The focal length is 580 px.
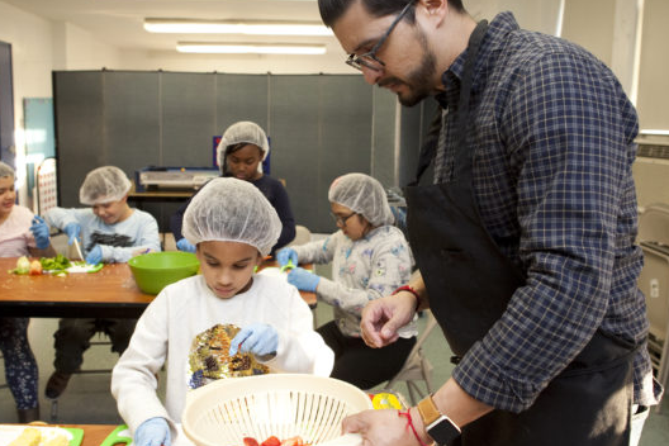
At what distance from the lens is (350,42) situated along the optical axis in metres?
1.11

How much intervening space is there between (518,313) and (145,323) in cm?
117

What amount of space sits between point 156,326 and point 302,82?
6.33 meters

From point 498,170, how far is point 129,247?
9.22 feet

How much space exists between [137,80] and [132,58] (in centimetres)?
577

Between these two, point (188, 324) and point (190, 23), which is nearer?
point (188, 324)

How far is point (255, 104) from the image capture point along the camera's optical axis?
7.64 meters

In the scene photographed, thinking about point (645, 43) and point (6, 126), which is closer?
point (645, 43)

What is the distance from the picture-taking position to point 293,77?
762cm

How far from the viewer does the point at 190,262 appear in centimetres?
277

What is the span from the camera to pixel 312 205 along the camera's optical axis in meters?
7.85

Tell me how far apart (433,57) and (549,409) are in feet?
2.22

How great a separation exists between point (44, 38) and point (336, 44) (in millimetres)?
5037

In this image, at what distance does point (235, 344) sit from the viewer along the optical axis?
1.47m

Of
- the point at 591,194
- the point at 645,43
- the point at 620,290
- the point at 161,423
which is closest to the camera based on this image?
the point at 591,194

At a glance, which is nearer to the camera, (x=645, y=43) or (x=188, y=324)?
(x=188, y=324)

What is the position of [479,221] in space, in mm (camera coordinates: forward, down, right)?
(1001, -3, 252)

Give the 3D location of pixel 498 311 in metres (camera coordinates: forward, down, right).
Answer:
(1.02, 0.16, 0.29)

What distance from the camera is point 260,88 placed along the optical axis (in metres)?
7.62

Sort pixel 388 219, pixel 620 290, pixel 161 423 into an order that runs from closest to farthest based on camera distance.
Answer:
pixel 620 290 → pixel 161 423 → pixel 388 219

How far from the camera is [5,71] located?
774cm

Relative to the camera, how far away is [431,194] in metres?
1.07

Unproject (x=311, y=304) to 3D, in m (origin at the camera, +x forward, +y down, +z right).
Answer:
(2.63, 0.37, -0.11)
